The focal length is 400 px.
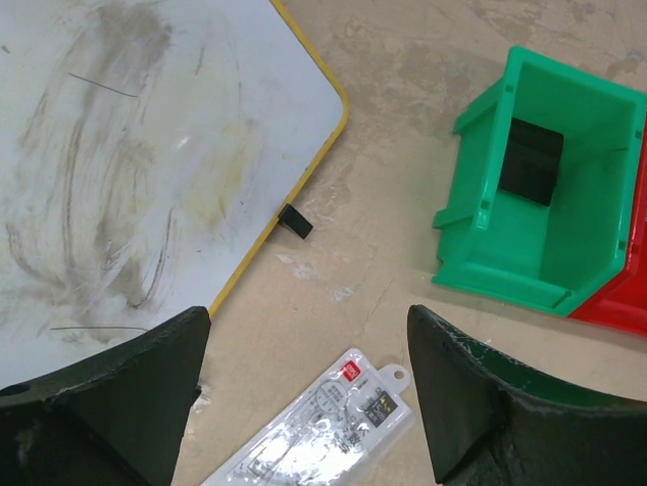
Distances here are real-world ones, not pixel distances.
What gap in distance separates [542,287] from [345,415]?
0.610 feet

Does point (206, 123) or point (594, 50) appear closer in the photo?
point (206, 123)

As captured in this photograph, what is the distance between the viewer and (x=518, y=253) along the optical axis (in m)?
0.356

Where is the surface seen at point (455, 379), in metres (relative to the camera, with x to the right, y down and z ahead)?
(0.031, 0.032, 0.093)

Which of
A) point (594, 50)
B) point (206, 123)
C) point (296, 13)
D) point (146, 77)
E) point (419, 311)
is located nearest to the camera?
point (419, 311)

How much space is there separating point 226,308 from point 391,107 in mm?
224

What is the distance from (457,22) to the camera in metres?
0.374

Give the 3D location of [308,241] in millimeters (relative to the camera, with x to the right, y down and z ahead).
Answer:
(-12, -1, 330)

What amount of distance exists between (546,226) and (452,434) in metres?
0.327

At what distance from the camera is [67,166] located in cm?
21.5

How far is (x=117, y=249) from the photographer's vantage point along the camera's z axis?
0.240 metres

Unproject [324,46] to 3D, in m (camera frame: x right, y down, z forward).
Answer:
(0.000, -0.173, 0.351)

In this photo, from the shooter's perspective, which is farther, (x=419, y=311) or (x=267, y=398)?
(x=267, y=398)

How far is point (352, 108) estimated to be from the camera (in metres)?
0.348

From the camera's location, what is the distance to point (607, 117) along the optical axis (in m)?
0.320

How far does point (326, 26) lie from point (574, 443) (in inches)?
14.76

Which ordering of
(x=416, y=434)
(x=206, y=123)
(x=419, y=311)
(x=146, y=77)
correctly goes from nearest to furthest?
1. (x=419, y=311)
2. (x=146, y=77)
3. (x=206, y=123)
4. (x=416, y=434)

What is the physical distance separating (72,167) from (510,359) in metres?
0.230

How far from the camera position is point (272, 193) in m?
0.296

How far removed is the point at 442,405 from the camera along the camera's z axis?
0.103m

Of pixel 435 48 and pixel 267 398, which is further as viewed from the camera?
pixel 435 48

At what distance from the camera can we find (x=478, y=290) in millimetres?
313

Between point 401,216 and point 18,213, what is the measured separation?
0.265 meters
